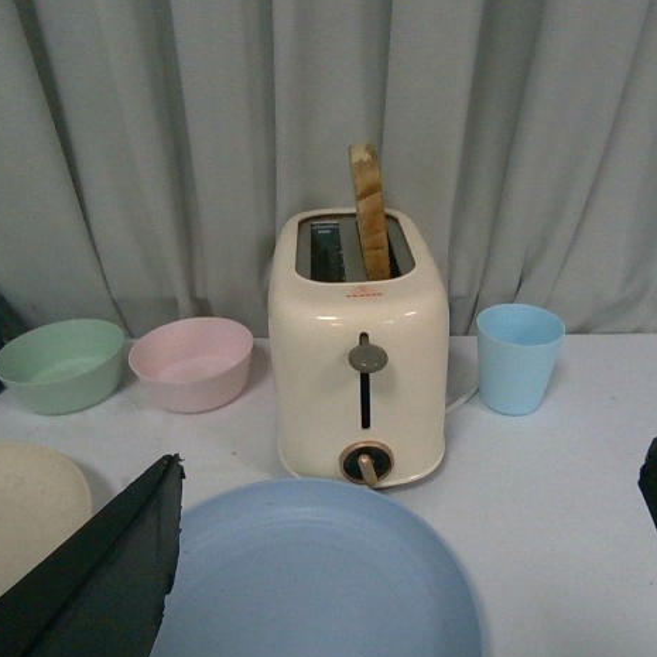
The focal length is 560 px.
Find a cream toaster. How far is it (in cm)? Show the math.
Pixel: (360, 345)
Edge pixels: (270, 348), (447, 348)
Span in the image = 447 - 270 = 177 px
True span: about 12.1 cm
Distance = focal length * true span / span in the image = 560 * 12.1 / 177 = 38.3 cm
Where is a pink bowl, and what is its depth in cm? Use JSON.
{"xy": [191, 363], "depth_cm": 59.1}
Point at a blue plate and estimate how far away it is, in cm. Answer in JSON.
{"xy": [310, 571], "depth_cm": 37.0}
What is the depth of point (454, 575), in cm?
34.5
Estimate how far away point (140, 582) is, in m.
0.085
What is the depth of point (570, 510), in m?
0.421
